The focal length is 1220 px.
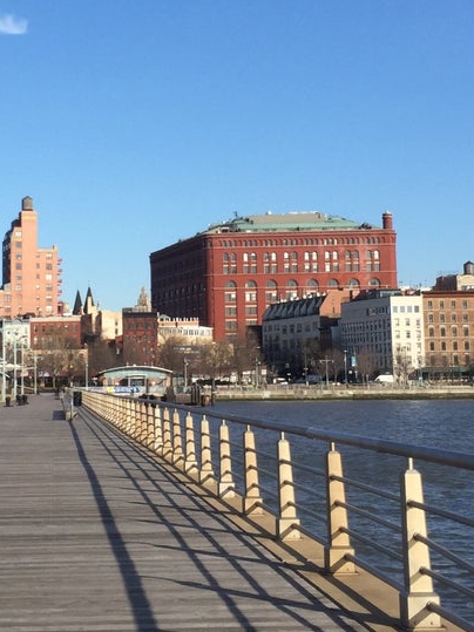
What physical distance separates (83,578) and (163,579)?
0.59 m

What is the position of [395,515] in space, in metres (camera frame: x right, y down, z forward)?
(2.89, 3.65, 23.39)

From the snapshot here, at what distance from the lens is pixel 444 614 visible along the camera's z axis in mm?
7297

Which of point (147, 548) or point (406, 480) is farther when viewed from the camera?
point (147, 548)

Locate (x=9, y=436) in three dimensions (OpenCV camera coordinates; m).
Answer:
(-6.26, 3.33, 33.50)

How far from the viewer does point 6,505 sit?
14582mm

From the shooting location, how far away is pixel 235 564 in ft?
32.2

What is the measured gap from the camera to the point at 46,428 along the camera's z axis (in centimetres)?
3954

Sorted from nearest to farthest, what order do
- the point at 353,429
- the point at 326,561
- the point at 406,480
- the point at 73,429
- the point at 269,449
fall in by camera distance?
the point at 406,480
the point at 326,561
the point at 73,429
the point at 269,449
the point at 353,429

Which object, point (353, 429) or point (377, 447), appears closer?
point (377, 447)

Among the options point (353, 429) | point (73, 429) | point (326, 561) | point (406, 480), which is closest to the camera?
point (406, 480)

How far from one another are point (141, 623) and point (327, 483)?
91.9 inches

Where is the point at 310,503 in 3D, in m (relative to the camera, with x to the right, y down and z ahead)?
(1.34, 3.51, 23.65)

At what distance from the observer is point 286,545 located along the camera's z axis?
10.8 meters

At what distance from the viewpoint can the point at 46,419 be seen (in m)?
49.9

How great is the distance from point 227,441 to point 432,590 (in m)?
7.79

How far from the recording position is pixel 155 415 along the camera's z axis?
26583 millimetres

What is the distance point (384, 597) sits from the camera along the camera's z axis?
8238 millimetres

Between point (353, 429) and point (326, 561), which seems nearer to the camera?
point (326, 561)

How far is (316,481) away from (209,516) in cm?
1823

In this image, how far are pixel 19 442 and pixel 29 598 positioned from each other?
22.3m

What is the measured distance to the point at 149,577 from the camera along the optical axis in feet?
30.0

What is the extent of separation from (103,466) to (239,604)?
44.3 feet
